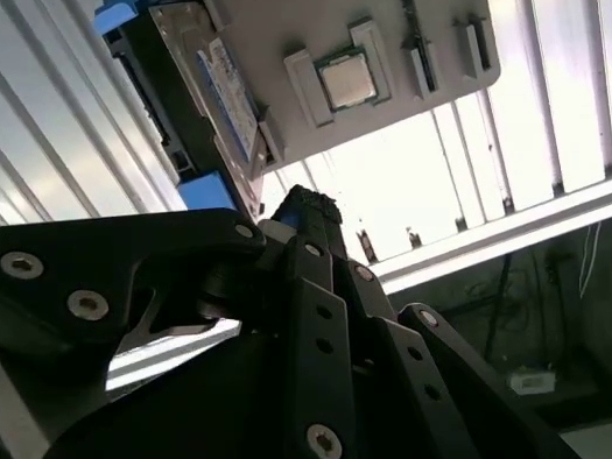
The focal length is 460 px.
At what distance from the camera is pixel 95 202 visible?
37.5cm

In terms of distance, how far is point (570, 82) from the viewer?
345 mm

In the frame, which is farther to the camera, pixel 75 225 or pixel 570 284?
pixel 570 284

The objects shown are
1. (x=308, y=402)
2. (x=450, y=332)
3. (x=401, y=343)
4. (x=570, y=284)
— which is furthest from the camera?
(x=570, y=284)

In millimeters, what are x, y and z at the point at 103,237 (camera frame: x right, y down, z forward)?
(-40, 1, 88)

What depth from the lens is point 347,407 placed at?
0.245 ft

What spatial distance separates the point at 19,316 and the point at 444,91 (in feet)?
1.066

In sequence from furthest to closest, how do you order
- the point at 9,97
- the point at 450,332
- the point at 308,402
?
the point at 9,97 > the point at 450,332 > the point at 308,402

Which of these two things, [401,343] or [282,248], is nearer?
[401,343]

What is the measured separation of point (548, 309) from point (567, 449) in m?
1.567

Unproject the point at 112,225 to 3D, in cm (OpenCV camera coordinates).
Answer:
(-3.9, -0.1, 9.2)

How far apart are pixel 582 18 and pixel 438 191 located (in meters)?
0.150

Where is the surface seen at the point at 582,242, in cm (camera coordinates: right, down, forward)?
(80.2, 4.0, 137.8)

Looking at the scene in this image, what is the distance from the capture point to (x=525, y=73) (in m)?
0.342

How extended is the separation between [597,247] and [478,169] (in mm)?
1241

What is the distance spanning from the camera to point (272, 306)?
11.0 cm

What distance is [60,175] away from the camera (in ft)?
1.190

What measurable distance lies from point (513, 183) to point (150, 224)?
13.72 inches

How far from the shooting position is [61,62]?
12.74 inches

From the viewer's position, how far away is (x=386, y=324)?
106mm

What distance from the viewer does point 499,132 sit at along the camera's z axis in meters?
0.361

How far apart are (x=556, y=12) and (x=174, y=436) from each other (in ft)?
1.201

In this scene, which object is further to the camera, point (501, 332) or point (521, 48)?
point (501, 332)
